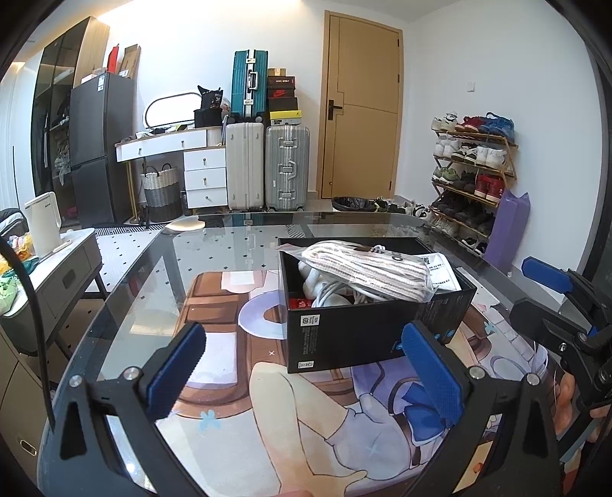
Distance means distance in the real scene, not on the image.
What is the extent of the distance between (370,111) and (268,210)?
1519 millimetres

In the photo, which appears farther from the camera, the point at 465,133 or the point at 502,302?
the point at 465,133

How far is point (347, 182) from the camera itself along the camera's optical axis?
2.418 metres

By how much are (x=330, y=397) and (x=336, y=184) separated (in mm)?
2416

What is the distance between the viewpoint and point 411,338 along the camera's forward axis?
0.098 meters

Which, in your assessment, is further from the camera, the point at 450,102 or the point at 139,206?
the point at 139,206

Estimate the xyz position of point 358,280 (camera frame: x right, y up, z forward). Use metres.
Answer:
(0.036, -0.018, 0.158)

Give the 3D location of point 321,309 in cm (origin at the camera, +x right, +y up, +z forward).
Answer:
(1.1, -3.6, 15.1)

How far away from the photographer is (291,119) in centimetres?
167.1

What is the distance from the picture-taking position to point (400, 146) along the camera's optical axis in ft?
7.528

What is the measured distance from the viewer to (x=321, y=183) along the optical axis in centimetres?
236.7

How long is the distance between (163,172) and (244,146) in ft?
2.302

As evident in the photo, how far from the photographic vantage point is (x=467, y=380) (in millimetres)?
57

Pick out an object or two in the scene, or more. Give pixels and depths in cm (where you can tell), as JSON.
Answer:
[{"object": "black cardboard box", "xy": [344, 337], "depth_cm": 16.7}, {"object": "shoe rack", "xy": [474, 172], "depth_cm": 128.6}, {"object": "glass table", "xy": [237, 245]}, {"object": "white medicine packet", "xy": [440, 268], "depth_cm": 21.1}, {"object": "white kettle", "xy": [42, 226]}, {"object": "anime-print mat", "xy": [237, 398], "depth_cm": 15.4}]

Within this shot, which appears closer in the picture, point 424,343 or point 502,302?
point 424,343

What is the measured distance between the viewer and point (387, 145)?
2284mm

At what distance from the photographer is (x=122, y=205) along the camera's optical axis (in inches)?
63.78

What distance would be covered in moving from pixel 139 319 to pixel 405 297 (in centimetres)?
27.6
